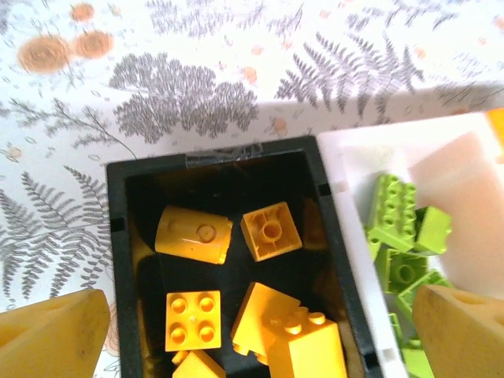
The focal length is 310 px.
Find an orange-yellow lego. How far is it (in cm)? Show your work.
Pixel: (193, 234)
Edge pixels: (157, 227), (229, 242)
Span in pixels = √((229 - 157)² + (242 - 227)²) = 74 px
Actual span ≈ 5.0 cm
Distance = focal length · actual span / span in pixels = 310 · 5.0 / 74 = 20.9 cm
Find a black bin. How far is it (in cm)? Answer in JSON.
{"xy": [116, 261], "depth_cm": 14.9}
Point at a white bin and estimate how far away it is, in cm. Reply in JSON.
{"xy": [353, 149], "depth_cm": 19.3}
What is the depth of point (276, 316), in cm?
18.4
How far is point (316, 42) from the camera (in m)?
0.304
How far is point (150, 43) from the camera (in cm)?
28.1
